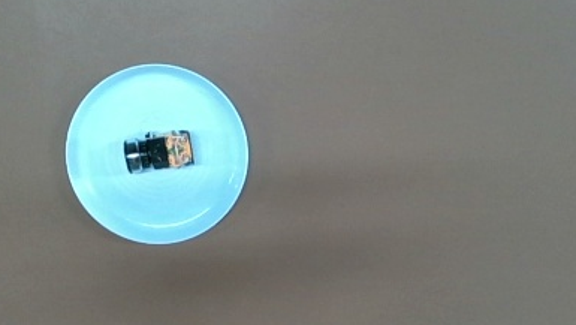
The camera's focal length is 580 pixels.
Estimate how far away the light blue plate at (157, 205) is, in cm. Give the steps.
Real span ≈ 18.4 cm
Opposite edges: (66, 154), (247, 154)
Span in the image = 247 − 66 = 181 px
Distance = focal length × real span ÷ span in the image = 580 × 18.4 ÷ 181 = 59.0 cm
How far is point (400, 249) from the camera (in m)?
0.641
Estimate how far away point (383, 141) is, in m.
0.615
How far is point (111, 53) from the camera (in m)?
0.582
